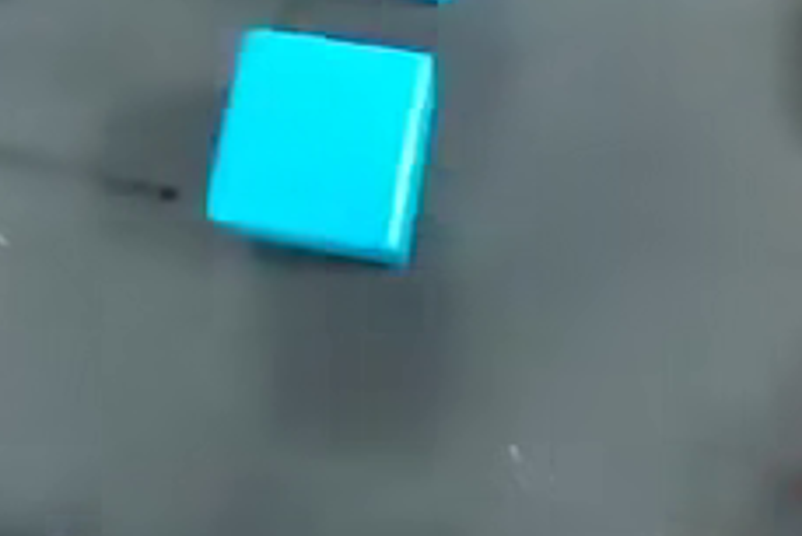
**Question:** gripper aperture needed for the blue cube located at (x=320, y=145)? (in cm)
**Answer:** Maybe 3.1cm.

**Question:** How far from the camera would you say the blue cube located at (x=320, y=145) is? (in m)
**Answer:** 0.106m, roughly.

